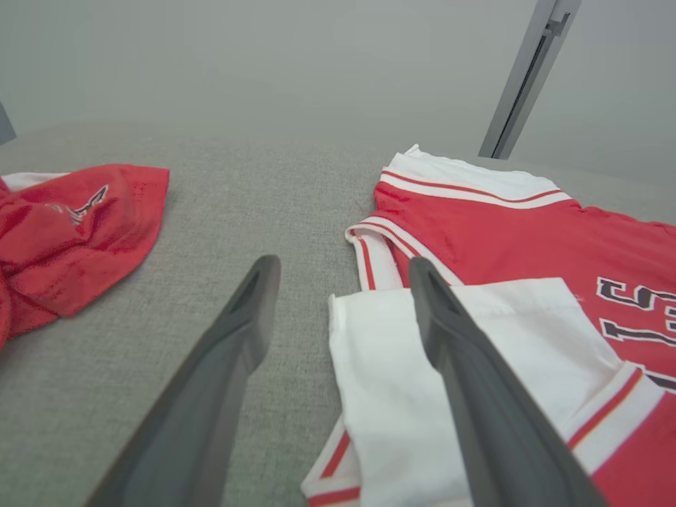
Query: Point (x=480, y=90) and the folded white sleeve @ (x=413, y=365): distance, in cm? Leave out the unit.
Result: 60.2
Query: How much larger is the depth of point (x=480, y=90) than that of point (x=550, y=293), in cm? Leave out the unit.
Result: 42.1
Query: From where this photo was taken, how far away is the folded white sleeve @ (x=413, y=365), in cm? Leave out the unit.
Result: 15.2
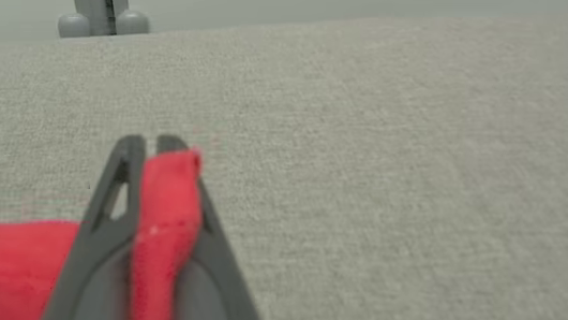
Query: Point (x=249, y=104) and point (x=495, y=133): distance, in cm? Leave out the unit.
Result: 10.5
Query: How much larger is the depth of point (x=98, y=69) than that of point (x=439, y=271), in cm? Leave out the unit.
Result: 9.1
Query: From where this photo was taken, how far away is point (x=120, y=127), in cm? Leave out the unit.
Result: 23.3
